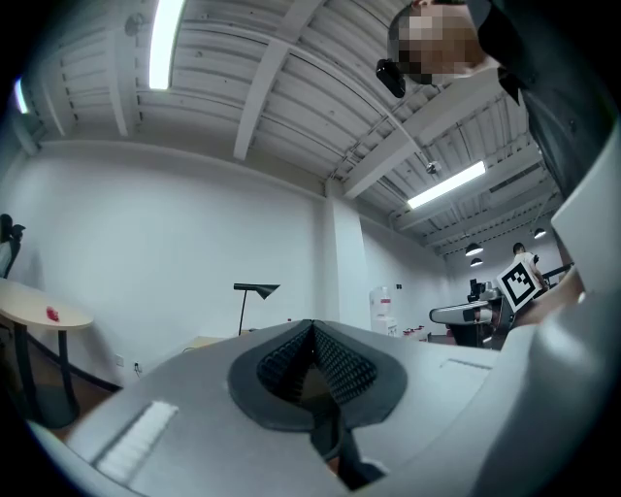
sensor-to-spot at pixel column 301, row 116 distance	1.36 metres
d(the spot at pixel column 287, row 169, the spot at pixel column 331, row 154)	0.66 metres
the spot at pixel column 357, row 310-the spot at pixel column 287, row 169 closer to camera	The spot at pixel column 357, row 310
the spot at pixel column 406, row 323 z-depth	2.52 metres
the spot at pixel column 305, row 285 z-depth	1.67 metres
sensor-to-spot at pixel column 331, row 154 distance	1.86 metres
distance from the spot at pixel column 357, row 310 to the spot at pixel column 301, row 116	2.41 metres
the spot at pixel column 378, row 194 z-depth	2.57 metres
